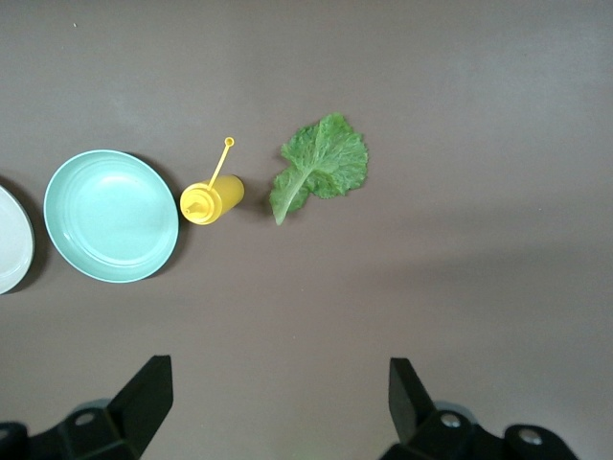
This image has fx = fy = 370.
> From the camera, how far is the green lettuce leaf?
20.6 inches
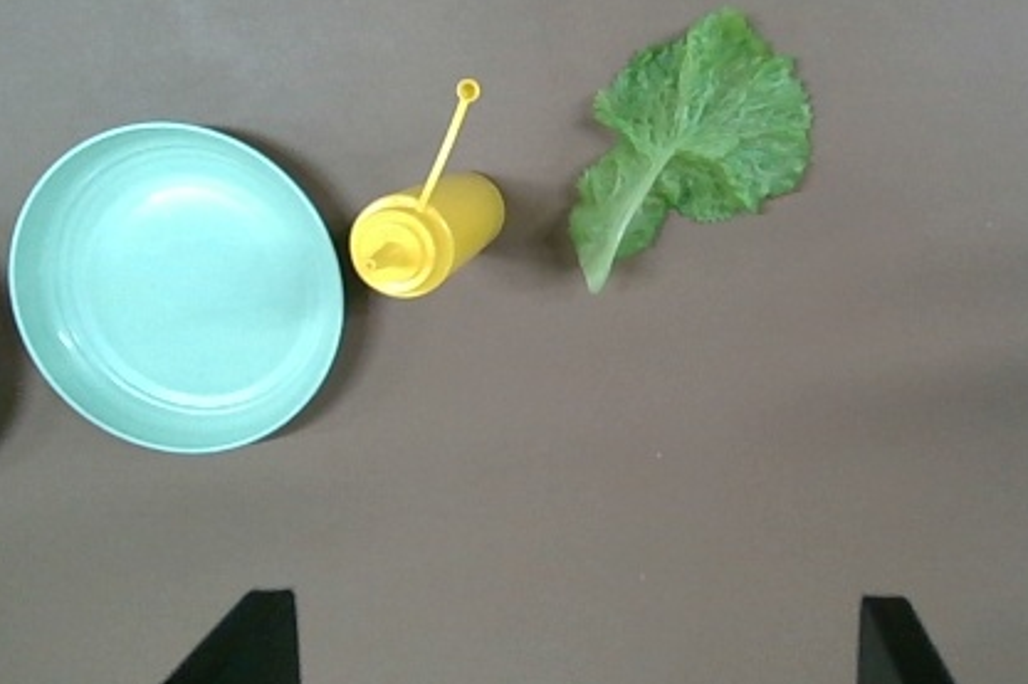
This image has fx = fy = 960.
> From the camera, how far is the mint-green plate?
22.7 inches
